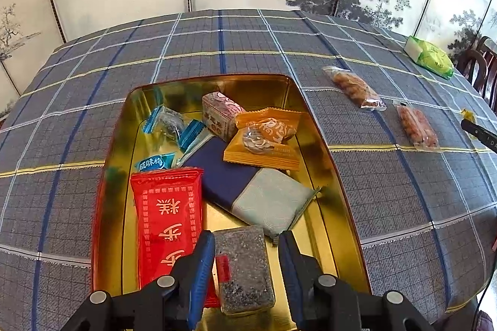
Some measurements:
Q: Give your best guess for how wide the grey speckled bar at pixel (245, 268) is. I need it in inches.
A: 1.4 inches or so.
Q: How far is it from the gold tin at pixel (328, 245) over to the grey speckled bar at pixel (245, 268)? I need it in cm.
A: That's roughly 7.9 centimetres.
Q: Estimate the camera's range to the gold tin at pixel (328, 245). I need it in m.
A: The gold tin at pixel (328, 245) sits about 0.182 metres away.
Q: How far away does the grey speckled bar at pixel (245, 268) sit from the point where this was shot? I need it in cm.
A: Estimated at 14.5 centimetres.
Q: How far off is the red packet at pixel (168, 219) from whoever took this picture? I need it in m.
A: The depth is 0.163 metres.
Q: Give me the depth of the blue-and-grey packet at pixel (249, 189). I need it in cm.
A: It's about 19.0 centimetres away.
